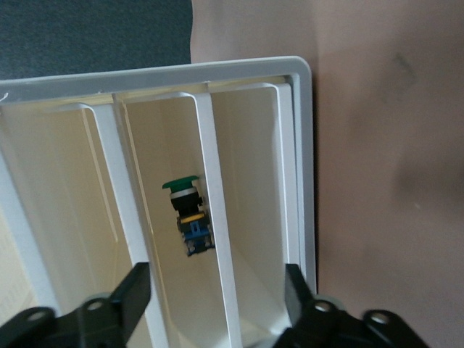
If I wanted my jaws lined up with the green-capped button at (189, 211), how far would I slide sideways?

3.5 cm left.

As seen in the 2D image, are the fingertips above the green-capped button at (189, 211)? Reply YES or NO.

NO.

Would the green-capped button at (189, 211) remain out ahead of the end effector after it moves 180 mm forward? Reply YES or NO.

NO.

